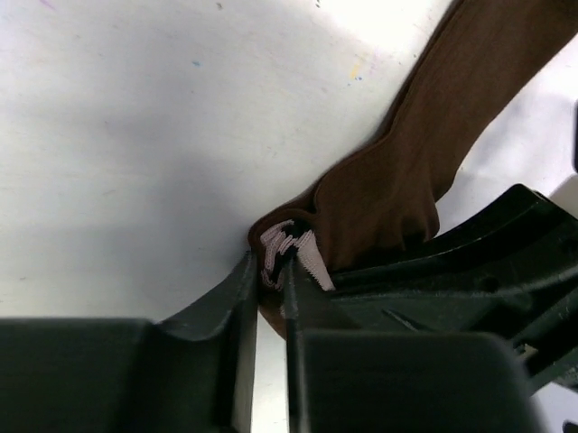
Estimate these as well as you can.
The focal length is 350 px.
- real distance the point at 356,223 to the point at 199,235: 0.08 m.
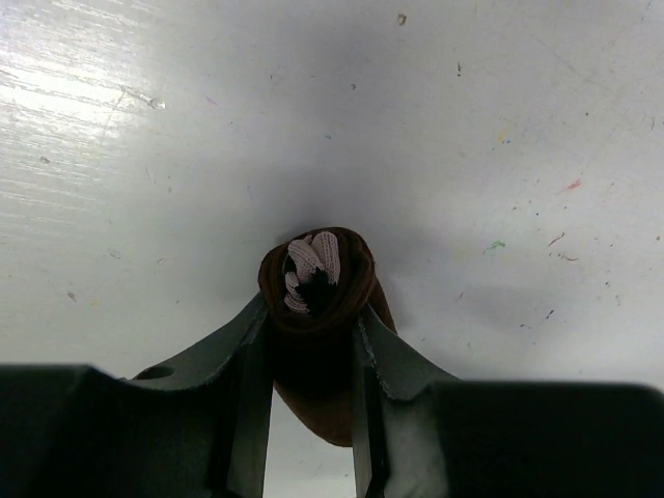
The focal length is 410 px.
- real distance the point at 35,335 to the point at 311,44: 0.14 m.
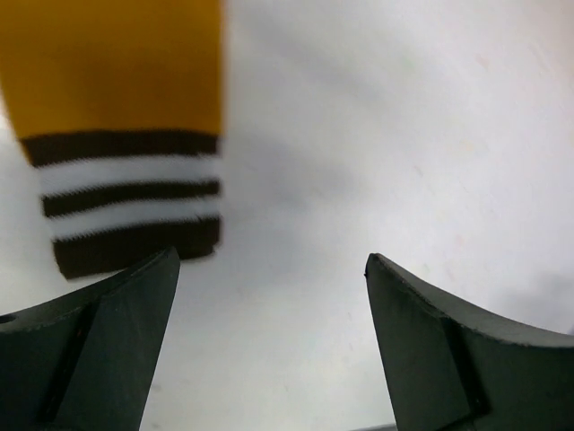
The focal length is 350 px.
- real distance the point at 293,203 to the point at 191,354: 0.12 m.
